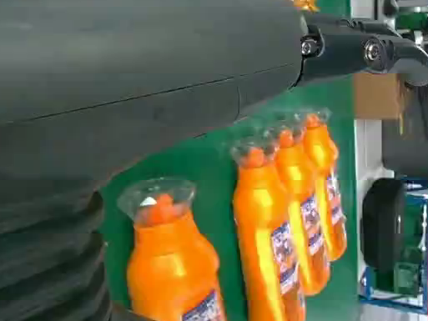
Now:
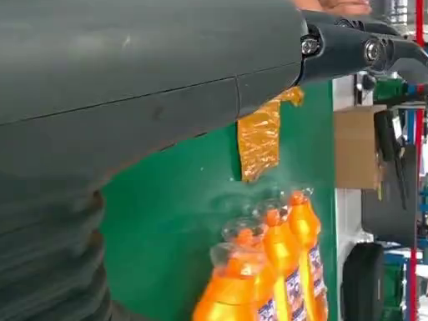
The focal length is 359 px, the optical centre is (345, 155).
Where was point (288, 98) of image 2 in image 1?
hidden
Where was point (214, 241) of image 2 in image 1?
[222, 160]
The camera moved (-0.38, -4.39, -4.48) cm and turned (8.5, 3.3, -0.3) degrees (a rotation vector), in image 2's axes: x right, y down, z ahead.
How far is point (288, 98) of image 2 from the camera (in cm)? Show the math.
Same point in image 1: hidden, so can't triangulate
Estimated depth ~ 67.3 cm
